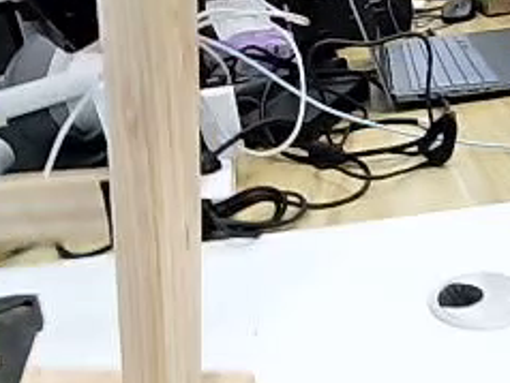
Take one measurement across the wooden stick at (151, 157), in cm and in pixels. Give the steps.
Actual size ≈ 2.8 cm
Edge pixels: (109, 159), (197, 156)
Apparent size = √((197 − 109)² + (159 − 156)²) = 88 px
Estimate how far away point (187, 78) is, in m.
0.20
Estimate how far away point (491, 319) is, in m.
0.35
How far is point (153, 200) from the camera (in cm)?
21.1
